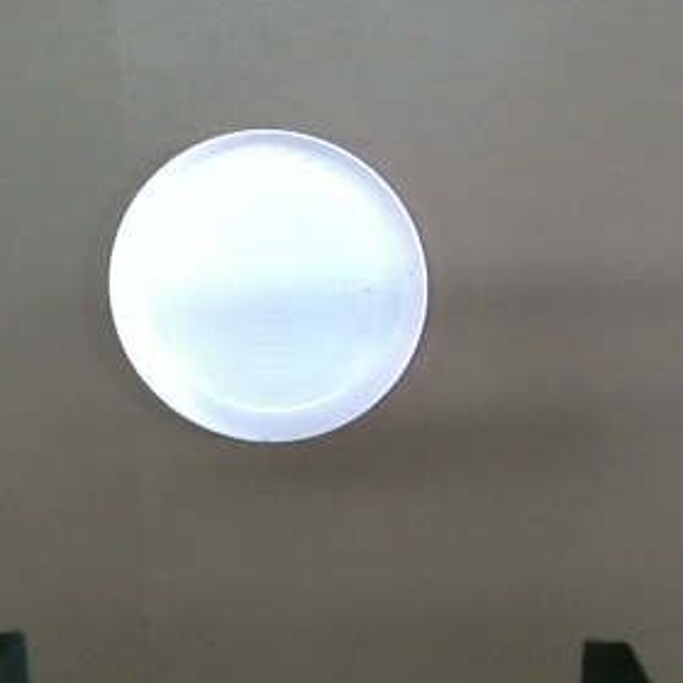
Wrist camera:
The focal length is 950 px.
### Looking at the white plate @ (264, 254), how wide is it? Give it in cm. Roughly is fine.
18 centimeters or so.

